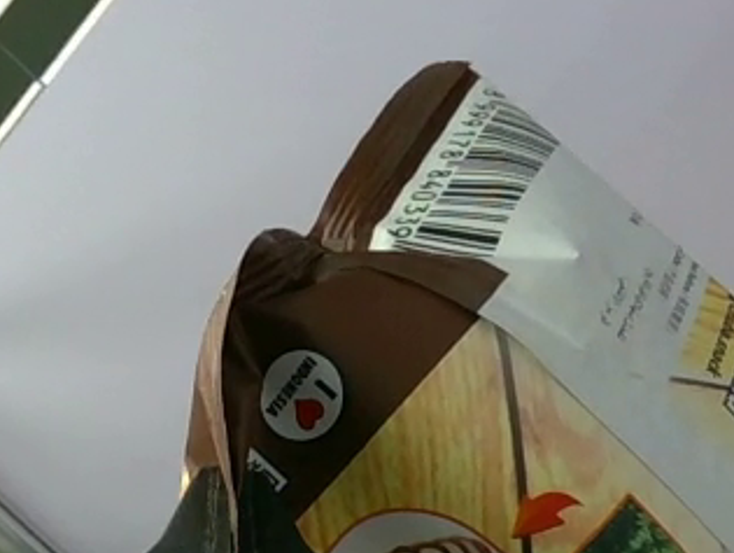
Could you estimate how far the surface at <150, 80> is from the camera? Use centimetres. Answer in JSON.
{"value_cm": 78}

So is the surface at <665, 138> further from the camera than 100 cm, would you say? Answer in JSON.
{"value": false}

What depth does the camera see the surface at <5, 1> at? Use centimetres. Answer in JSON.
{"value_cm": 224}

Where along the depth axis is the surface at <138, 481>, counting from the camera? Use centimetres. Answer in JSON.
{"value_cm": 82}

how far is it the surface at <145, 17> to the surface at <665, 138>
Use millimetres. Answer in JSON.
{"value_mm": 434}

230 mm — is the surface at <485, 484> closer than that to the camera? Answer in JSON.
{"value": true}

